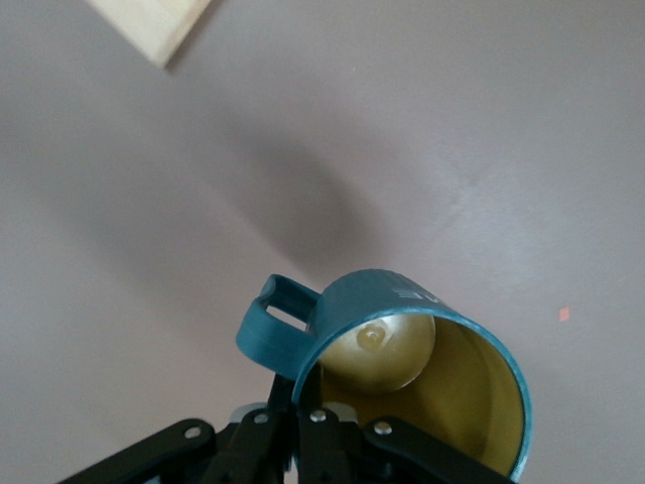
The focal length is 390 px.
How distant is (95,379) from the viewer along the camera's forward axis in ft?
1.396

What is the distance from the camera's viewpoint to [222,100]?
0.351 metres

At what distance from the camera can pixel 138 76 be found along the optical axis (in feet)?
1.175

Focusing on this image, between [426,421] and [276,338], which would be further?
[426,421]

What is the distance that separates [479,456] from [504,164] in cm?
24.3

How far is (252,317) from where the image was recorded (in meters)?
0.145

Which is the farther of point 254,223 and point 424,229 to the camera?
point 254,223

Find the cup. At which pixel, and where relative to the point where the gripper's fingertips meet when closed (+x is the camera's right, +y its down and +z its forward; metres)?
[403,378], offset (0.054, 0.014, 0.050)

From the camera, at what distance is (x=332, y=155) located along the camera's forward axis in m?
0.345

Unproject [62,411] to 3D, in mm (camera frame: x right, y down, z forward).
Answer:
(-299, 192, 440)

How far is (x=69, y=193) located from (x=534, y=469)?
1.739ft

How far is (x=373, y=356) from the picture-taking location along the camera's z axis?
0.212m

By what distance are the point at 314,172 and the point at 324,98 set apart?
0.211ft

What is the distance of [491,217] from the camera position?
0.333m

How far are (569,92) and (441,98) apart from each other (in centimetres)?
9.9

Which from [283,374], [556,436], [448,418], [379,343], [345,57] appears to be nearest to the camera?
[283,374]

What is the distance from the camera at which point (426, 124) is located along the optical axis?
328mm

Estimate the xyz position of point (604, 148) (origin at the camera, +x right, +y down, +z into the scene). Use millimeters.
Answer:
(224, -76, 310)
